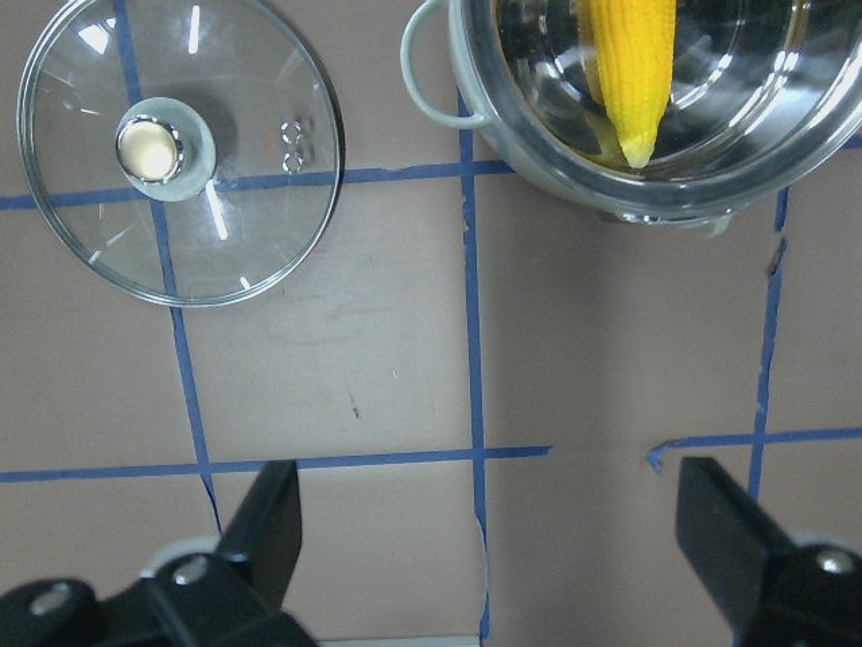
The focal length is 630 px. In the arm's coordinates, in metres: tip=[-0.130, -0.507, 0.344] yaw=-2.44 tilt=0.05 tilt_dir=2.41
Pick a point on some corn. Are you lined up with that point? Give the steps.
Corn: at (633, 30)
Going straight down, the gripper lands at: (463, 258)
Error right in the image ≈ 0.100 m
Error up in the image ≈ 0.147 m
Image right, in the arm's axes = (cos(yaw), sin(yaw)) = (cos(-2.44), sin(-2.44)) = (-0.764, -0.645)
Image up, in the arm's axes = (-sin(yaw), cos(yaw)) = (0.645, -0.764)
Move = error right × image right + error up × image up = 0.100 × (-0.764, -0.645) + 0.147 × (0.645, -0.764) = (0.018, -0.177) m
New position = tip + move = (-0.130, -0.507) + (0.018, -0.177) = (-0.112, -0.684) m
Distance to move = √(0.018² + (-0.177)²) = 0.178 m
Lined up (within 0.02 m)? 0.178 ≥ 0.02, so no
